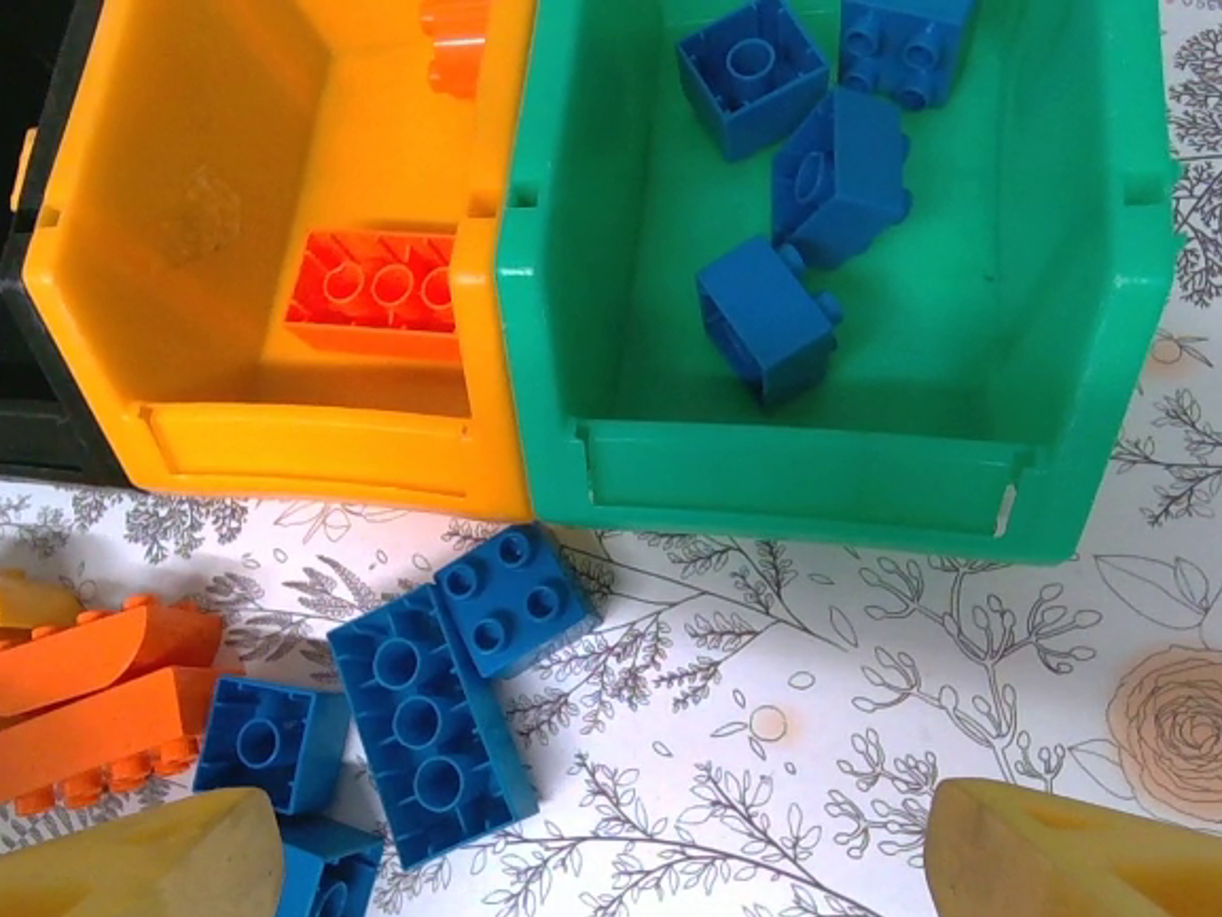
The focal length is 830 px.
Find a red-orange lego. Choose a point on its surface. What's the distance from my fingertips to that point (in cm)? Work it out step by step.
Where the fingertips would meet: at (603, 822), depth: about 9.3 cm
Red-orange lego: at (386, 282), depth: about 24.1 cm
Ahead = object depth - fingertip depth = 24.1 - 9.3 = 14.8 cm
Right of the fingertips: about -6.1 cm
Down from the fingertips: about -10.1 cm
Total distance = sqrt(ahead^2 + right^2 + down^2) = sqrt(14.8^2 + (-6.1)^2 + (-10.1)^2) = 18.9 cm
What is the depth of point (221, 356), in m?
0.249
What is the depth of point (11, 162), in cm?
30.6
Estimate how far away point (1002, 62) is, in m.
0.223
